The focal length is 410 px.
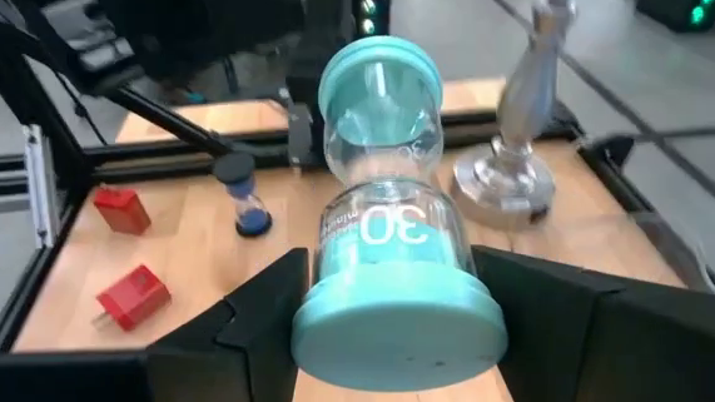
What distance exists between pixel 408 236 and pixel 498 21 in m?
3.457

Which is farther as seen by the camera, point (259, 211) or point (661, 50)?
point (661, 50)

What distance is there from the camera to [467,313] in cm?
7.2

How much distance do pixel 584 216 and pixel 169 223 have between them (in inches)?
20.89

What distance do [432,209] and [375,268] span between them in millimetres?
22

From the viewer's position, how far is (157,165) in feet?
1.917

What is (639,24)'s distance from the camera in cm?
302.0

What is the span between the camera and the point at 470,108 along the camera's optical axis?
0.684 metres

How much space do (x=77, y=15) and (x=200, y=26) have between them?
0.156 feet

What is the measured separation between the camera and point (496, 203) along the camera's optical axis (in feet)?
1.624

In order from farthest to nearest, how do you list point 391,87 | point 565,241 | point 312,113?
point 312,113, point 565,241, point 391,87

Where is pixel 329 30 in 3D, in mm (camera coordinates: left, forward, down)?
(33, 484, -204)

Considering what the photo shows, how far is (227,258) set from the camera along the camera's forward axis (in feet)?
1.585

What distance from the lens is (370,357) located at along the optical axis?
0.080 m

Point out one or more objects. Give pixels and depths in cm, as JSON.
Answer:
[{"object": "end cap", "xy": [332, 331], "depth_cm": 7.4}]

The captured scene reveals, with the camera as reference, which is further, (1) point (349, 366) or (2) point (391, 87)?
(2) point (391, 87)

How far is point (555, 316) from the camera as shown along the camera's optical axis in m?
0.068

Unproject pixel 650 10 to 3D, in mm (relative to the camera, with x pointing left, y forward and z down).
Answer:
(-2225, 3073, -1446)
